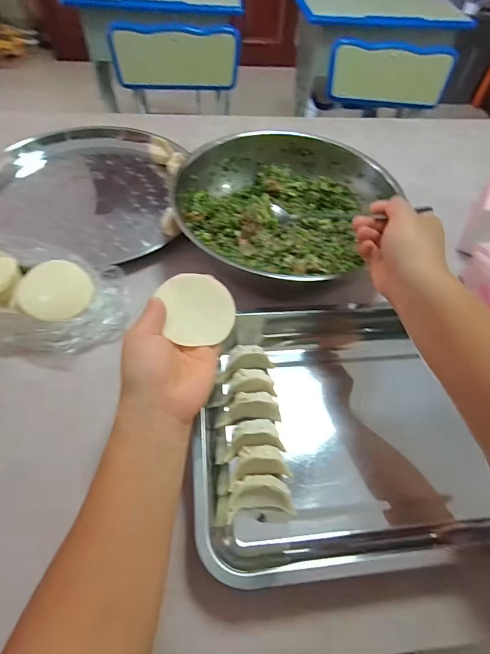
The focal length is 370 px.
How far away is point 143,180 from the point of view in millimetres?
632

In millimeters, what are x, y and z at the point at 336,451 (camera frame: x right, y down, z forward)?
(131, 177, 524)

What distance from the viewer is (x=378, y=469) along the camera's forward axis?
1.610 ft

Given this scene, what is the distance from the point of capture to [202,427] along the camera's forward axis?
33.9 cm

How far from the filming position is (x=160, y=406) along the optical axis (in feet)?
0.900

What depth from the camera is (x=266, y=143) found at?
58.0 centimetres

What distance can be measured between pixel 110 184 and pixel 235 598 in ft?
1.944

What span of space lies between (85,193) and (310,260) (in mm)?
381

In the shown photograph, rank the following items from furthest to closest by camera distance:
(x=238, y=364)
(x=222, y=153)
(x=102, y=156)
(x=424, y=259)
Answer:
(x=102, y=156)
(x=222, y=153)
(x=238, y=364)
(x=424, y=259)

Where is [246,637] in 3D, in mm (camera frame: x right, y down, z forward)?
(1, 249, 296)

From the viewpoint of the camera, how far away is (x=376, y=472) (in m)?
0.490

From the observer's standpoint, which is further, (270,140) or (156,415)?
(270,140)

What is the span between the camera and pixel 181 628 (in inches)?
11.42

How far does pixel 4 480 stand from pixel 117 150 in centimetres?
53.7

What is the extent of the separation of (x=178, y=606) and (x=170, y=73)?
1.360 metres

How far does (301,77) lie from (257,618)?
1825mm

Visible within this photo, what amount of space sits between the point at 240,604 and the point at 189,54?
136.7 centimetres

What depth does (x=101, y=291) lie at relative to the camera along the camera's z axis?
1.466 feet

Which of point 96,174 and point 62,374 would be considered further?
point 96,174

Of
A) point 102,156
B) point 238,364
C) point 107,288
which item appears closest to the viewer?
point 238,364

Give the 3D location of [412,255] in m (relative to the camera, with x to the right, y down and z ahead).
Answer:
(0.142, -0.060, 0.312)

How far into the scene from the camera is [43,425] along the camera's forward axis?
0.396 metres
